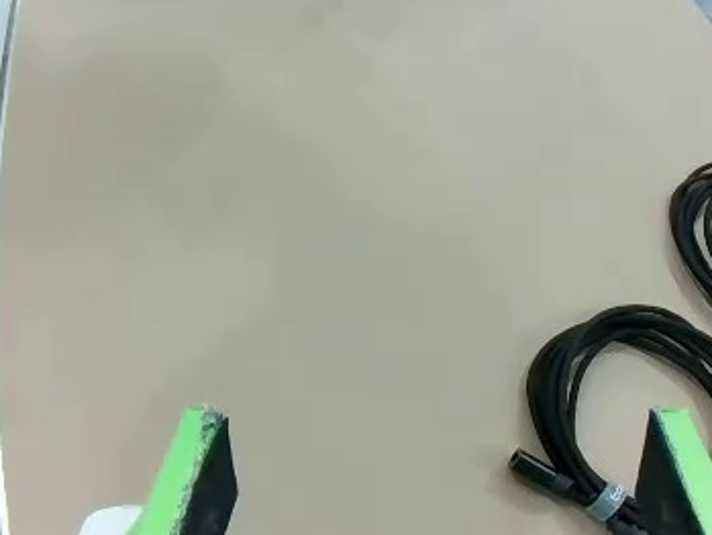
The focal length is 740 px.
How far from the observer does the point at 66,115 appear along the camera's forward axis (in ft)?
1.416

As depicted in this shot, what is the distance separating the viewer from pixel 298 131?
45.1 centimetres

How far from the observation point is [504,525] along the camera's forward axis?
1.101 feet

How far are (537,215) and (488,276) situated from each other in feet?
0.198

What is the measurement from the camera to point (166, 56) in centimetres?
47.2

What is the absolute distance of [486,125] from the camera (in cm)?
48.1

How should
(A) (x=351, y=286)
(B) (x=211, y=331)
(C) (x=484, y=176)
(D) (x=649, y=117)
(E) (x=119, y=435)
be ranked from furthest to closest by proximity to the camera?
(D) (x=649, y=117) → (C) (x=484, y=176) → (A) (x=351, y=286) → (B) (x=211, y=331) → (E) (x=119, y=435)

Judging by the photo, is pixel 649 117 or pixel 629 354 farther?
pixel 649 117

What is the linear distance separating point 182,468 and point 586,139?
1.436 ft

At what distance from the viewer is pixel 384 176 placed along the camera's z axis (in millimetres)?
443

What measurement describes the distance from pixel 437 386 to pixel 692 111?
333 millimetres

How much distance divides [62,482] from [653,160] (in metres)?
0.429

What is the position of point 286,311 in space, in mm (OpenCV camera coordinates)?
(-36, 23, 383)

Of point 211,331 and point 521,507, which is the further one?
point 211,331

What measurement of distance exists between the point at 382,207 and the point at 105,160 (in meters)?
0.167

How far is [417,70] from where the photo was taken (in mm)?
500

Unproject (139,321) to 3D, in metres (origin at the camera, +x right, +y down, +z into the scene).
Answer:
(-0.110, 0.028, 0.365)

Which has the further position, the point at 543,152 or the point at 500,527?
the point at 543,152

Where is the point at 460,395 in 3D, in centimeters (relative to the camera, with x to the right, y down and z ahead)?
(5.3, 6.5, 37.0)

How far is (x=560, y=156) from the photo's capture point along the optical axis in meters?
0.478

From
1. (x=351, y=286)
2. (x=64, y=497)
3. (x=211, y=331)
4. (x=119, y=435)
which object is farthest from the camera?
(x=351, y=286)

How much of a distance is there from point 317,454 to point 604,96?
34.8cm

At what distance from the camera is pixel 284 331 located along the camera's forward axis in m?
0.376
